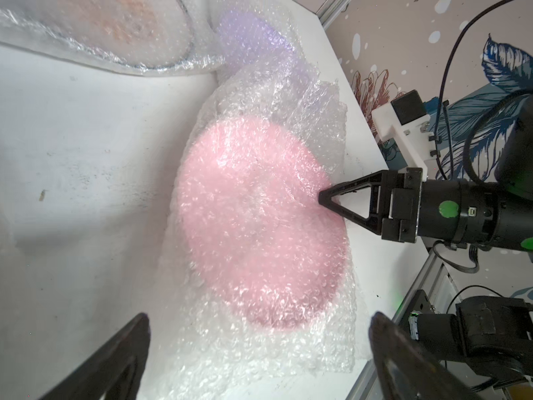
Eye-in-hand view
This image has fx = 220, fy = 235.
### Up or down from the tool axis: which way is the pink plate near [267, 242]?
down

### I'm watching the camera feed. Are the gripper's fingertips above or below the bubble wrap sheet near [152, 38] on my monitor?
below

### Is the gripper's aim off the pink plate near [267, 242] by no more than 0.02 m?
no

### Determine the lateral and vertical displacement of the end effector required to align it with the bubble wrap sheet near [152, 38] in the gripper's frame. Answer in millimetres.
left 120 mm and up 122 mm

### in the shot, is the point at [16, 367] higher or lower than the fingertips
lower

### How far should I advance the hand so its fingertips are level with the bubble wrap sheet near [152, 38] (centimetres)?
23.7 cm

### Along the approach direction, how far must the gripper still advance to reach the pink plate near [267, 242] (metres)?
0.092 m

